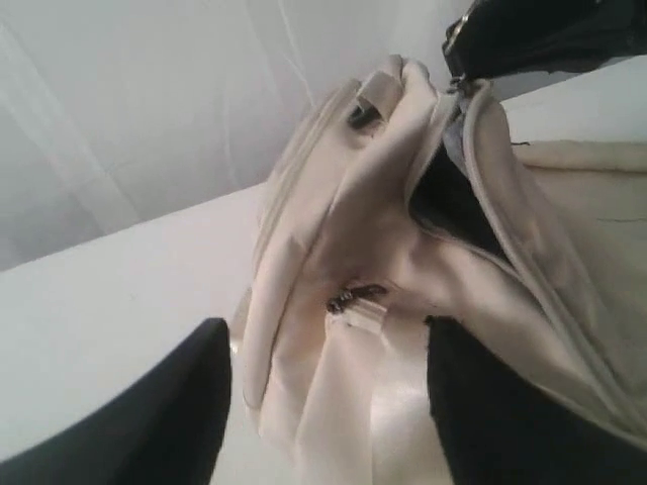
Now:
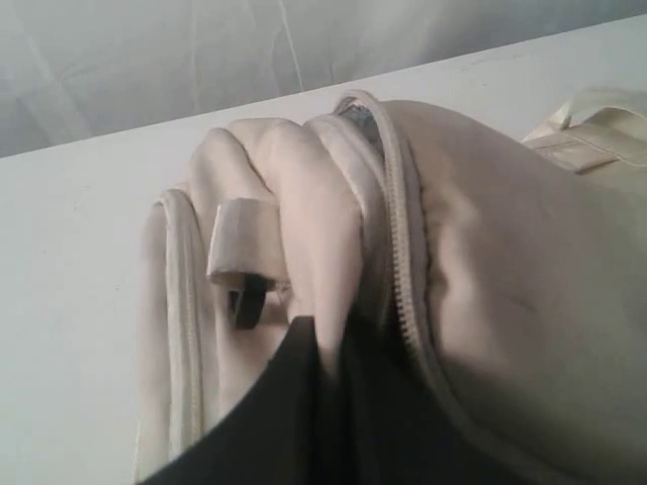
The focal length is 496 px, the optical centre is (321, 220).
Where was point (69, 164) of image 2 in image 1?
[120, 250]
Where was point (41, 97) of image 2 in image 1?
[92, 190]
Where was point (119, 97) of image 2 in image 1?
[162, 182]
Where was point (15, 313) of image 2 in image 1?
[78, 403]
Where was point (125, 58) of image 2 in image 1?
[166, 147]
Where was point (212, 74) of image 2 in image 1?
[245, 152]
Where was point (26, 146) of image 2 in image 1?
[80, 235]
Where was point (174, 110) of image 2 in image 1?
[212, 188]
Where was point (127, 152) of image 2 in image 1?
[172, 233]
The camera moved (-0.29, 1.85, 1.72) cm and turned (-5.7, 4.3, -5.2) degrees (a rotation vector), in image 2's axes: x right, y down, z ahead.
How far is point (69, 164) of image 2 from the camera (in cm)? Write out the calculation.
Match in image 1: (120, 250)
Lens distortion: small
Corrected for the turn = (120, 250) rotated by (5.7, -4.3, 5.2) degrees = (75, 180)
Shift in y = 180 − 164 = 16 px
Pixels from centre = 180 − 220 = -40 px
Depth = (focal length × move down − pixels from centre × move ahead) / shift = (496 × 1.85 − (-40) × 1.72) / 16 = (917.6 − (-68.8)) / 16 = 986.4 / 16 = 61.6 cm
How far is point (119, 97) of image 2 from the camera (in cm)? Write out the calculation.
Match in image 1: (162, 182)
Lens distortion: small
Corrected for the turn = (162, 182) rotated by (5.7, -4.3, 5.2) degrees = (124, 113)
Shift in y = 113 − 97 = 16 px
Pixels from centre = 113 − 220 = -107 px
Depth = (focal length × move down − pixels from centre × move ahead) / shift = (496 × 1.85 − (-107) × 1.72) / 16 = (917.6 − (-184.04)) / 16 = 1101.64 / 16 = 68.9 cm
